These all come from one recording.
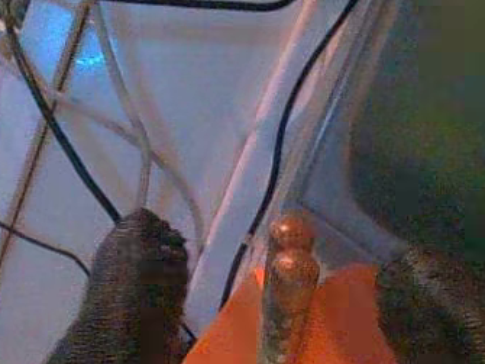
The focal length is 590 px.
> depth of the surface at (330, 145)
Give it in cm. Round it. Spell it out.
Forty centimetres
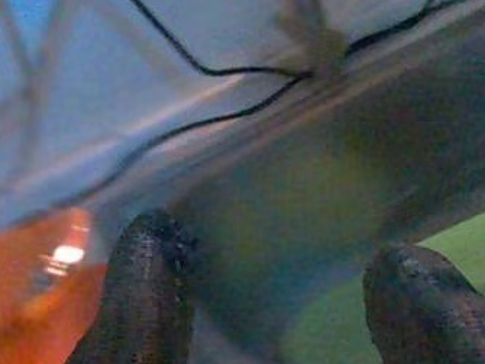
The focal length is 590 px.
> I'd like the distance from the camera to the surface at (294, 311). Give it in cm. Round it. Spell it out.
Fifty centimetres
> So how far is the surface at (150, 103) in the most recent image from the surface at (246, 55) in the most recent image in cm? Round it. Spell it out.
Ten centimetres
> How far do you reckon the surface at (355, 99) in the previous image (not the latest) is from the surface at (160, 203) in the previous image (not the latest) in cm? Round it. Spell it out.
Eighteen centimetres
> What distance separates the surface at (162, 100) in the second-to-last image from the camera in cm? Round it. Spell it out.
Forty-seven centimetres
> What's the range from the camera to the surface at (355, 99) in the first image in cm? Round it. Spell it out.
Forty centimetres
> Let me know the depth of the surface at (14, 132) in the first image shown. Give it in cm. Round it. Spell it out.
Forty-five centimetres
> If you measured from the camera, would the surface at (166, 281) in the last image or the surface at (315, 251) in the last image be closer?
The surface at (166, 281) in the last image
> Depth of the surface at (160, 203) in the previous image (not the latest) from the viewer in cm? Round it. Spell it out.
Forty-eight centimetres
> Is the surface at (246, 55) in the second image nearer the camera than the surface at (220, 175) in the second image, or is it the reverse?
The surface at (220, 175) in the second image
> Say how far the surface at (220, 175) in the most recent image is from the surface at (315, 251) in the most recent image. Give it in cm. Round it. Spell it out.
Eleven centimetres
